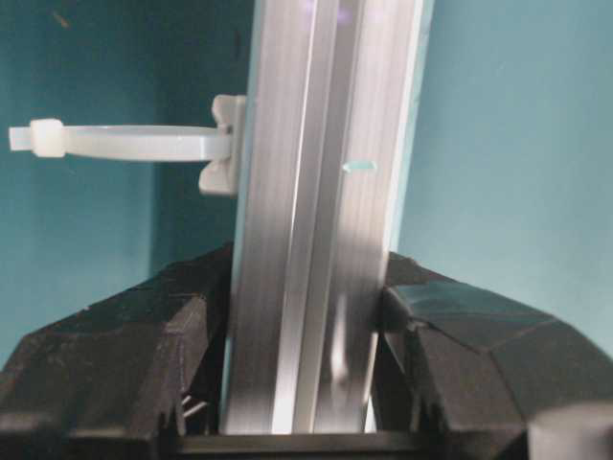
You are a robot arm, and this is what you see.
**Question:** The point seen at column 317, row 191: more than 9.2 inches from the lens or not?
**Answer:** No.

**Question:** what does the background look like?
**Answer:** a plain teal surface

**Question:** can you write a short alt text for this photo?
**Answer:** a close-up of a shiny silvery object between dark gripper fingers, with a white plastic piece sticking out to the left.

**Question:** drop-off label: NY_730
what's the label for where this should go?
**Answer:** the drop-off label is NY_730.

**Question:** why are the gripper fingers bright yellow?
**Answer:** they're not yellow, they're black

